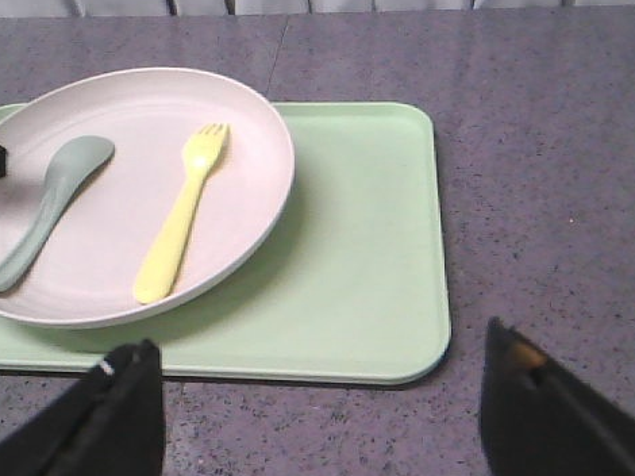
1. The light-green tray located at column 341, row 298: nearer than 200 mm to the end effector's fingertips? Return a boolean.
false
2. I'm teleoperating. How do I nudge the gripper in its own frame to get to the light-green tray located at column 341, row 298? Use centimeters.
right by 1.6 cm, down by 11.8 cm and forward by 25.0 cm
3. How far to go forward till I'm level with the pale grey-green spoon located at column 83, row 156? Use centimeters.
37.9 cm
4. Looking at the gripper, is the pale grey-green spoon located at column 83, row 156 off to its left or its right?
left
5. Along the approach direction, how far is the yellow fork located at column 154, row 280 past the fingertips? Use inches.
10.5 in
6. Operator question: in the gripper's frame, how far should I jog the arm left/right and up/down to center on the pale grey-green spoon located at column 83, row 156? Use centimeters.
left by 17.1 cm and down by 7.0 cm
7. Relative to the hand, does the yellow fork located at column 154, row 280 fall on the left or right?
left
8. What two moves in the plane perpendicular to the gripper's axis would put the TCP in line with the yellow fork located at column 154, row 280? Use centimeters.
left by 9.7 cm and down by 11.5 cm
